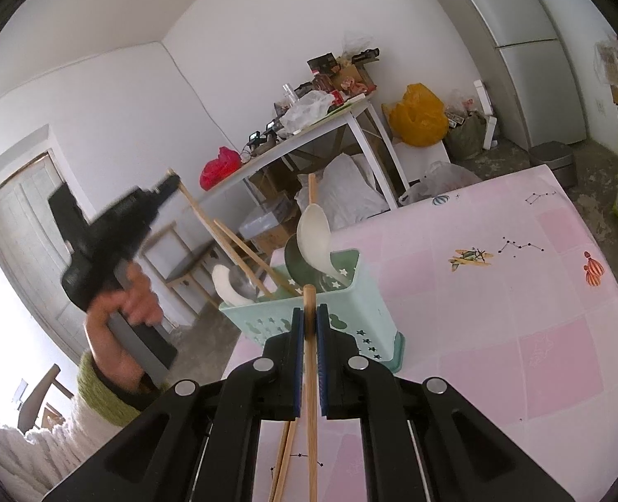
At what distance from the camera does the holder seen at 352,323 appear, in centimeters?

approx. 22.3 centimeters

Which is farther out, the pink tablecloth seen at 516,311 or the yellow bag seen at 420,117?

the yellow bag

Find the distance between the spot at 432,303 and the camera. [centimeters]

approx. 30.3 centimeters

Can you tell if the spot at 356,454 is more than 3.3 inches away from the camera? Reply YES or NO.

YES

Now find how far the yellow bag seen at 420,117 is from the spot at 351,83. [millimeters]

approx. 509 millimeters

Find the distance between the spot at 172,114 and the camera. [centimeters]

approx. 194.1 centimeters

